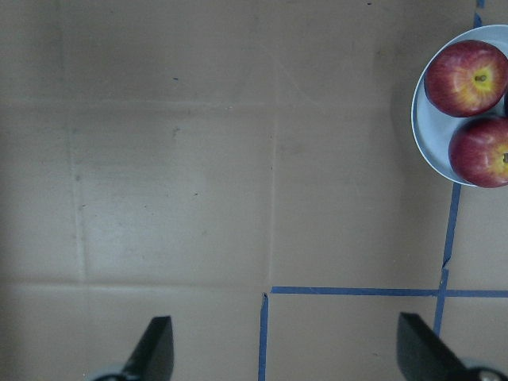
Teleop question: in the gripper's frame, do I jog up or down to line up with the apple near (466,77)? up
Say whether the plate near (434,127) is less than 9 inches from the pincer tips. nope
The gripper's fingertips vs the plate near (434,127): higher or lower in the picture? lower
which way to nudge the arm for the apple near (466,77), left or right right
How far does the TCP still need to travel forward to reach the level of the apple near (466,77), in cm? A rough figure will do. 22
